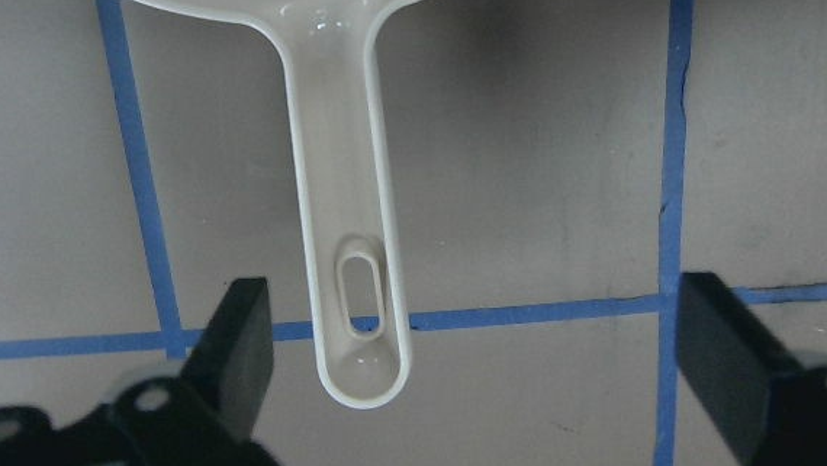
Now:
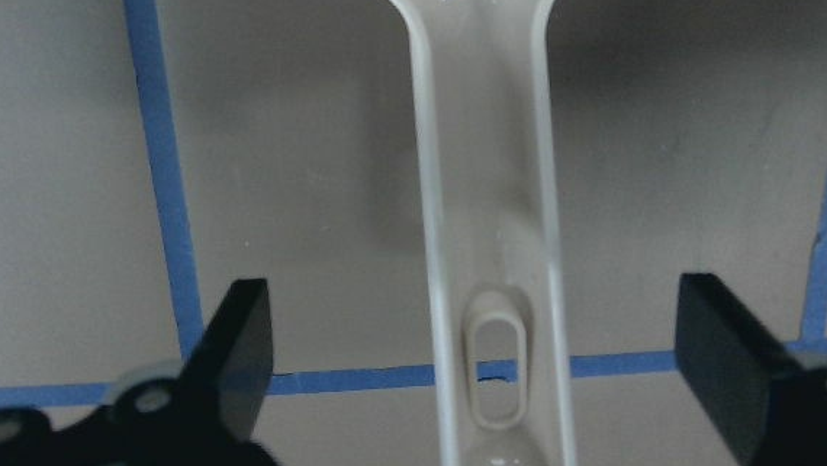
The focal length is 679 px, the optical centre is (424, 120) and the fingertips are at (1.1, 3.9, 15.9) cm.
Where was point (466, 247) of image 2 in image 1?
[336, 207]
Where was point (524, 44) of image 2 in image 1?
[360, 64]
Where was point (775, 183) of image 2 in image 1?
[620, 165]
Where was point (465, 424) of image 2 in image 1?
[337, 334]
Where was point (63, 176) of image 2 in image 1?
[61, 171]
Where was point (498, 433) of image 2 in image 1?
[366, 343]
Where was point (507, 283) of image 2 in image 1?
[366, 232]
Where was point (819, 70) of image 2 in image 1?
[644, 73]
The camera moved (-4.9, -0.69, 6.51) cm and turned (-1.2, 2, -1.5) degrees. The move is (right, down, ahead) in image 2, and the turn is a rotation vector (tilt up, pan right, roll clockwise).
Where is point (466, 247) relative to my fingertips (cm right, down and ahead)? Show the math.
Same point in image 1: (336, 207)
Lens distortion: small
Corrected for the turn = (336, 207) rotated by (1.2, -2, 1.5) degrees = (310, 190)
Parallax in x = 310 − 466 = -156 px
Pixels from centre = 310 − 424 = -114 px
Depth = (focal length × move right − pixels from centre × move ahead) / parallax = (679 × (-4.9) − (-114) × 6.51) / (-156) = (-3327.1 − (-742.14)) / (-156) = -2584.96 / (-156) = 16.6 cm
Right of the camera = (x − centre x) × depth / focal length = (466 − 424) × 16.6 / 679 = 1.0 cm
Down from the camera = (y − centre y) × depth / focal length = (247 − 120) × 16.6 / 679 = 3.1 cm
From the fingertips = (right, down, depth) − fingertips = (1.0, 3.1, 16.6) − (1.1, 3.9, 15.9) = (-0.1, -0.8, 0.7) cm
Between the fingers? maybe
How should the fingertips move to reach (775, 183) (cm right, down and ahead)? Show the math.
Same point in image 1: (620, 165)
Lens distortion: small
Corrected for the turn = (620, 165) rotated by (1.2, -2, 1.5) degrees = (593, 155)
Parallax in x = 593 − 775 = -182 px
Pixels from centre = 593 − 424 = 169 px
Depth = (focal length × move right − pixels from centre × move ahead) / parallax = (679 × (-4.9) − 169 × 6.51) / (-182) = (-3327.1 − 1100.19) / (-182) = -4427.29 / (-182) = 24.3 cm
Right of the camera = (x − centre x) × depth / focal length = (775 − 424) × 24.3 / 679 = 12.6 cm
Down from the camera = (y − centre y) × depth / focal length = (183 − 120) × 24.3 / 679 = 2.3 cm
From the fingertips = (right, down, depth) − fingertips = (12.6, 2.3, 24.3) − (1.1, 3.9, 15.9) = (11.5, -1.6, 8.4) cm
Between the fingers? no
